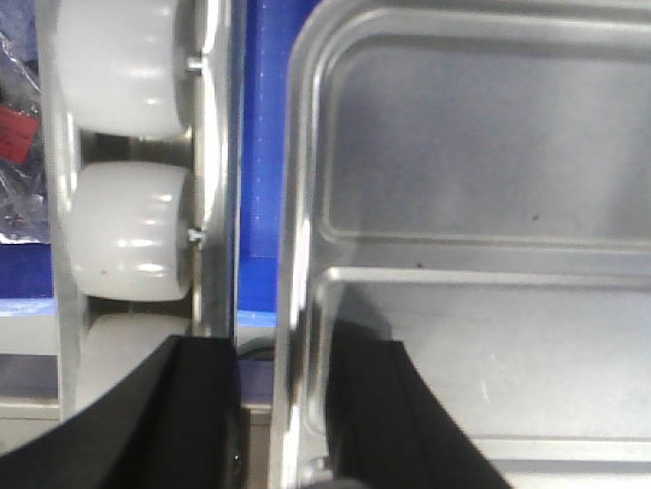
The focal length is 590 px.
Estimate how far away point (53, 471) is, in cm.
6.8
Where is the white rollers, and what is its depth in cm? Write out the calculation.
Position in the image: (129, 232)
Edge pixels: (132, 162), (132, 301)
Size in the image = 301 − 162 = 139 px
Actual size ≈ 3.0 cm
Distance from the camera = focal length × actual size ÷ size in the image = 590 × 3.0 ÷ 139 = 12.7 cm
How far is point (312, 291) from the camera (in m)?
0.118
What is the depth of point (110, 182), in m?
0.126
